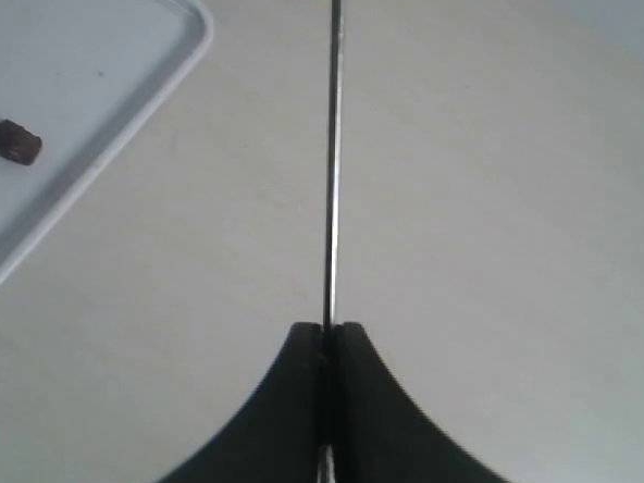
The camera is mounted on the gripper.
Query: Distance from the surface at 385,94 to the surface at 317,341? [millimeters]
Result: 350 millimeters or so.
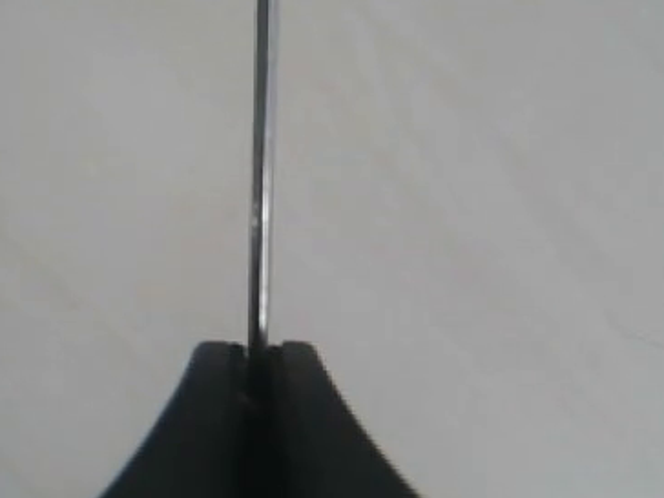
Query: Distance from the surface at 132,424 to the surface at 321,150? [millimeters]
Result: 101 millimeters or so.
